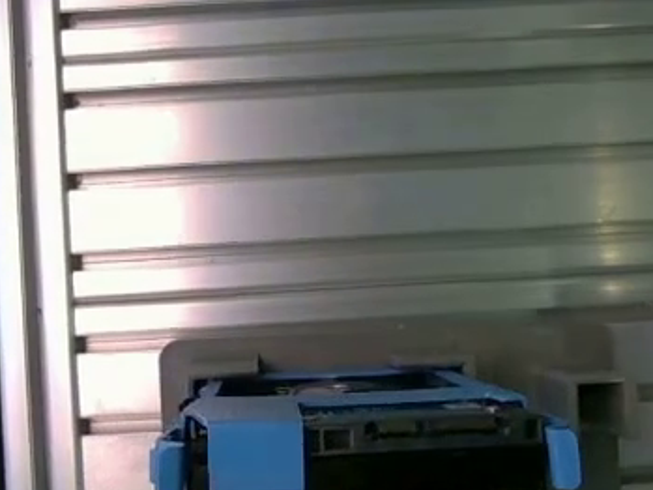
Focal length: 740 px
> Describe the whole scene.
A ridged, silvery metal surface fills most of the view, with a bright glare towards the left. At the bottom, a blue frame around a dark device sits in front of a grey plate, and a grey block with a square opening is to its right.
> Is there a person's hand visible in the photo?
No, there isn't.
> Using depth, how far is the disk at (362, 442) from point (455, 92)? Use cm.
Around 21.9cm.
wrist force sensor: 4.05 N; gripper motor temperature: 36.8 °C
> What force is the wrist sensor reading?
The wrist force sensor reads 4.05 N.
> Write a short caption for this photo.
A blue-framed dark device rests against a grey plate on a grooved metal surface.
